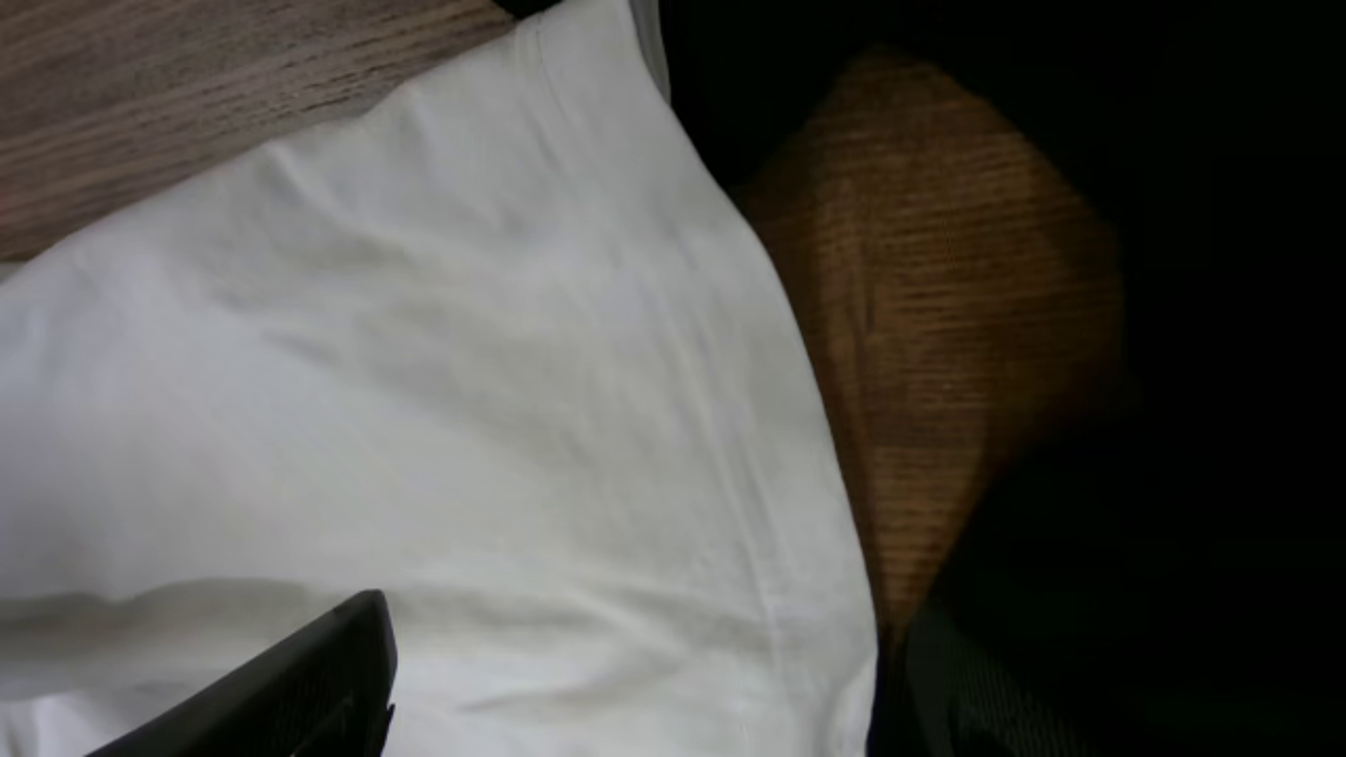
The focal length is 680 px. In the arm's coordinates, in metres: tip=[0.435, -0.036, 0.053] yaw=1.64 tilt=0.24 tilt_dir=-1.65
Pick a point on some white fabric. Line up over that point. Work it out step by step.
White fabric: at (409, 366)
Going straight down, the gripper lands at: (735, 429)
Gap right in the picture ≈ -0.082 m
Gap up in the picture ≈ 0.006 m
Picture right, in the arm's axes = (cos(yaw), sin(yaw)) = (cos(1.64), sin(1.64)) = (-0.069, 0.998)
Picture up, in the arm's axes = (-sin(yaw), cos(yaw)) = (-0.998, -0.069)
Move = gap right · picture right + gap up · picture up = -0.082 · (-0.069, 0.998) + 0.006 · (-0.998, -0.069) = (0.000, -0.082) m
Goal = tip + move = (0.435, -0.036) + (0.000, -0.082) = (0.435, -0.118) m
Length of the move = √(0.000² + (-0.082)²) = 0.082 m
Lined up to begin with (within 0.02 m)? 0.082 ≥ 0.02, so no
